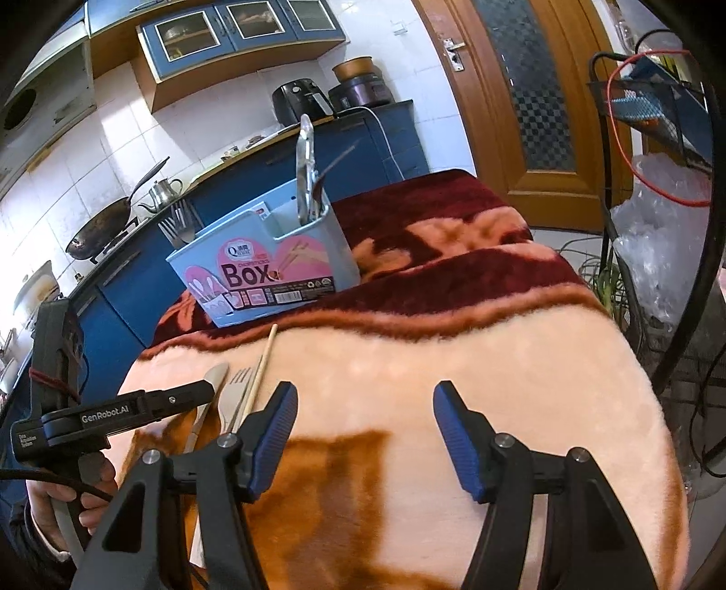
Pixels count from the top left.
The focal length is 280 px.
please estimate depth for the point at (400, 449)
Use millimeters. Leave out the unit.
127
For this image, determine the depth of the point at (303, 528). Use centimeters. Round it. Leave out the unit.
11
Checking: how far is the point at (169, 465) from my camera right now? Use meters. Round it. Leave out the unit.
0.06
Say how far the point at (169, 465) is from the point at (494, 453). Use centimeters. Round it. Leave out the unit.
10
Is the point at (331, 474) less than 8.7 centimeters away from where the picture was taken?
nope
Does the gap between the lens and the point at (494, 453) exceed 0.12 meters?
nope
